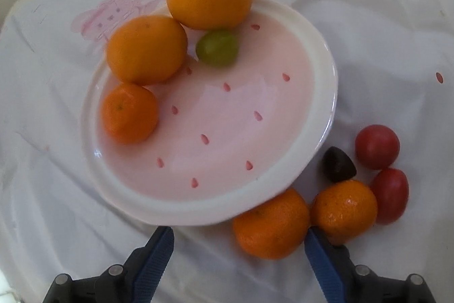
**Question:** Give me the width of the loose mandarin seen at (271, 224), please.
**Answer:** about 44 millimetres

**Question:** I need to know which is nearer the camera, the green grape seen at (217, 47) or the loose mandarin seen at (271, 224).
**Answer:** the loose mandarin

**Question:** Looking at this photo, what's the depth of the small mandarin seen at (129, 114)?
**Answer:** about 117 millimetres

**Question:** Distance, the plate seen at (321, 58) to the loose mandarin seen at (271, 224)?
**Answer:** about 110 millimetres

